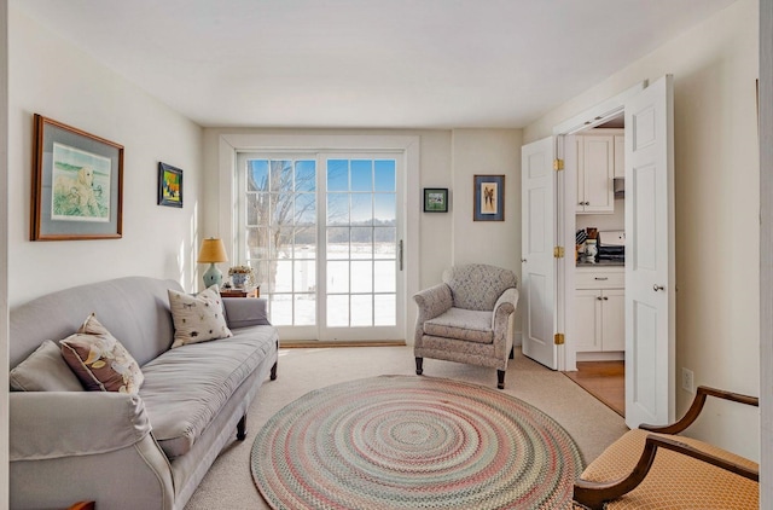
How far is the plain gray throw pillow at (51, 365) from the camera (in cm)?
153.4
